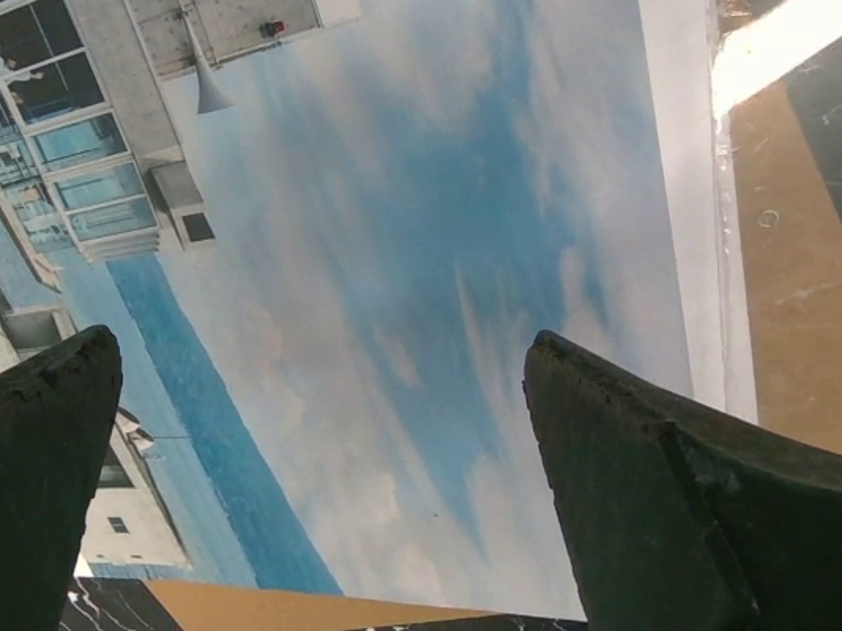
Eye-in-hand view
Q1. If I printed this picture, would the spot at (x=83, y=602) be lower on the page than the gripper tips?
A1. Yes

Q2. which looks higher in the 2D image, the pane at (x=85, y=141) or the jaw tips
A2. The pane at (x=85, y=141)

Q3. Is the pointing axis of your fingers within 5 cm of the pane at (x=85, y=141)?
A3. No

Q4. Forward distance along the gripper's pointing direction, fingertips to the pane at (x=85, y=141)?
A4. 8.3 cm

